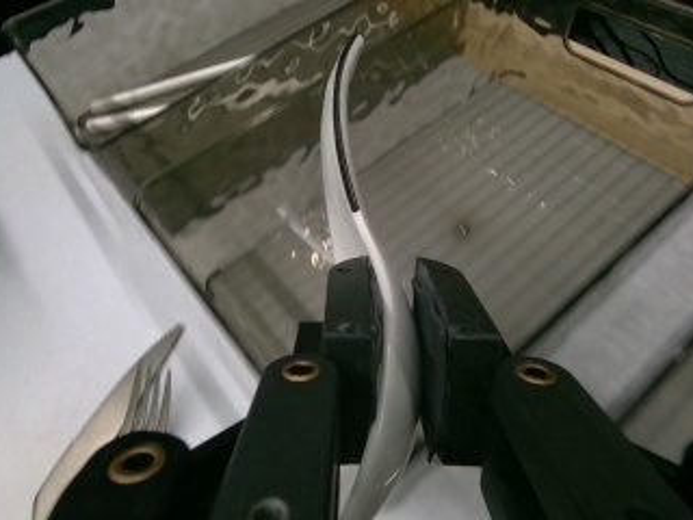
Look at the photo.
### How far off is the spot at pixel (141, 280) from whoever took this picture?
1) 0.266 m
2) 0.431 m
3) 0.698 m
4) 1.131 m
1

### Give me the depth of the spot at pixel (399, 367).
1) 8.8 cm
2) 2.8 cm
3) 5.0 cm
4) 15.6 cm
1

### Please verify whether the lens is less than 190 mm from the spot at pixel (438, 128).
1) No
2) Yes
1

